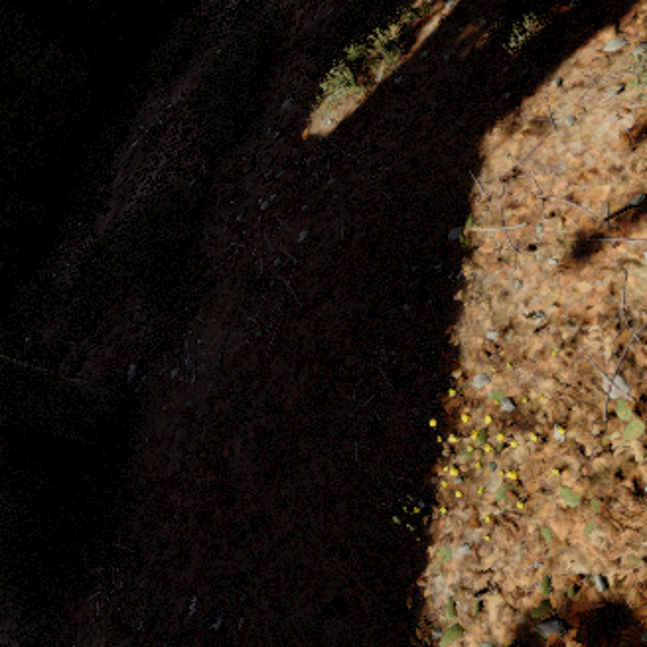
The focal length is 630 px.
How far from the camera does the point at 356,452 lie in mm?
3351

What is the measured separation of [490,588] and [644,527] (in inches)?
24.9

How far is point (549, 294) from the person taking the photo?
9.61 feet

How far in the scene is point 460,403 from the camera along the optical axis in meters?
3.01

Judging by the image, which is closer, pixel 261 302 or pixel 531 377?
pixel 531 377

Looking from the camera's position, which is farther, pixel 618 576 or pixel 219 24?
pixel 219 24

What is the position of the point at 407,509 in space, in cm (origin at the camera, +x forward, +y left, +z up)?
(299, -39, -84)

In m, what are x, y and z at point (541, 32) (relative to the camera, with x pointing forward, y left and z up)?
(3.57, -1.30, 1.75)

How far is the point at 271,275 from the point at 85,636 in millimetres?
2633

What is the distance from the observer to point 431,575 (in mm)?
2766

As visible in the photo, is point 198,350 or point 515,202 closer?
point 515,202

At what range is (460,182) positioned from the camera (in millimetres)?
3716

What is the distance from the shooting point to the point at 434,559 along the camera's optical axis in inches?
109

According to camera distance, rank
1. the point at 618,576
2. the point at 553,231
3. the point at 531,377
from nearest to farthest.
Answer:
1. the point at 618,576
2. the point at 531,377
3. the point at 553,231

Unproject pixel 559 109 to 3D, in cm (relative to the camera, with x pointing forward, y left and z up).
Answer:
(337, -132, 120)

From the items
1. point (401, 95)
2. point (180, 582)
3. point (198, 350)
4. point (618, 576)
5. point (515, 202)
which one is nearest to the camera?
point (618, 576)

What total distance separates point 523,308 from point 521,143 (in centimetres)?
110

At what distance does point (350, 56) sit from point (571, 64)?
2.23 metres

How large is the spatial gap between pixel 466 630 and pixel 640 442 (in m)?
0.98

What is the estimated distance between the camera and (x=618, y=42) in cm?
328

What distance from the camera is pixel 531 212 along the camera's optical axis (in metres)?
3.22

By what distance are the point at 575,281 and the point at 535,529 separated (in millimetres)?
1099

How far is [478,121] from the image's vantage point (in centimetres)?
385
